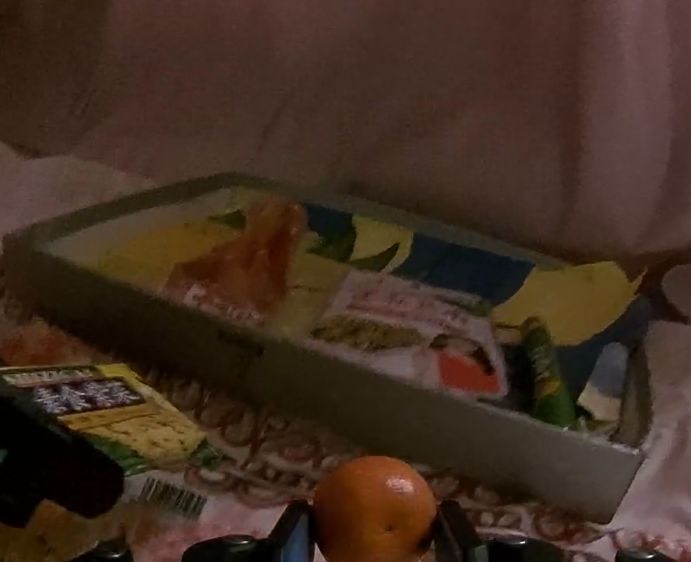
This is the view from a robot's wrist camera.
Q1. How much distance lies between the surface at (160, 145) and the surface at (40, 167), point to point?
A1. 18.6 cm

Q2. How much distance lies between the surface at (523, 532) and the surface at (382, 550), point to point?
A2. 8.7 cm

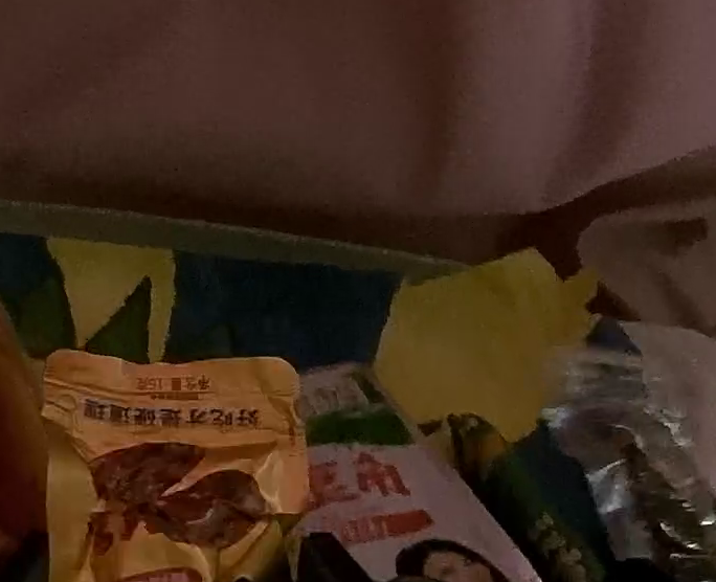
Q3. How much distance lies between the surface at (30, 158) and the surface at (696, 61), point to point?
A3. 33.0 cm

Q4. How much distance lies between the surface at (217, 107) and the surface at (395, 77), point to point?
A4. 8.4 cm

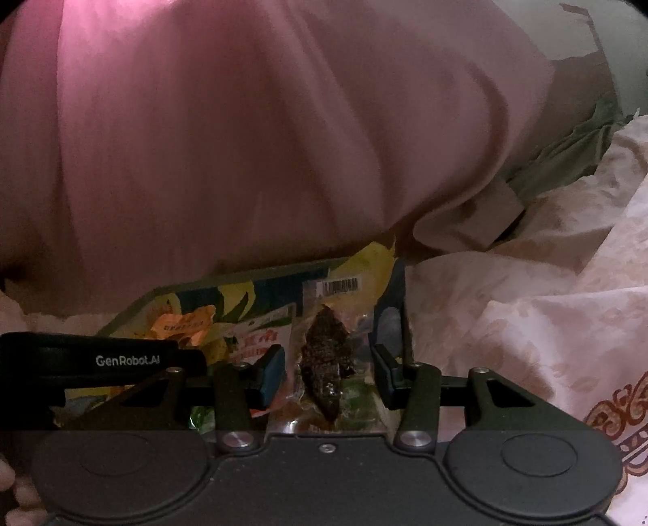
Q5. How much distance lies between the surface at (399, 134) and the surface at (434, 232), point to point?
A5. 12.4 cm

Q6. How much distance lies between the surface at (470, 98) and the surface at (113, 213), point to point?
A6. 62.6 cm

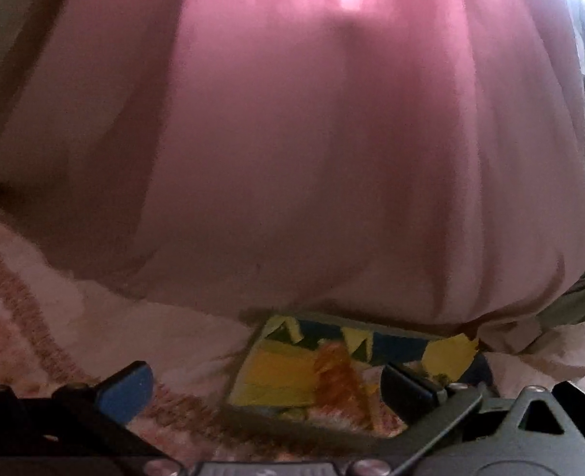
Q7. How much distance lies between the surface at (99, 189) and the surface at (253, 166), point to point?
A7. 34.5 cm

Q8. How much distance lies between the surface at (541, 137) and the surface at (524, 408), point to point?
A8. 59.3 cm

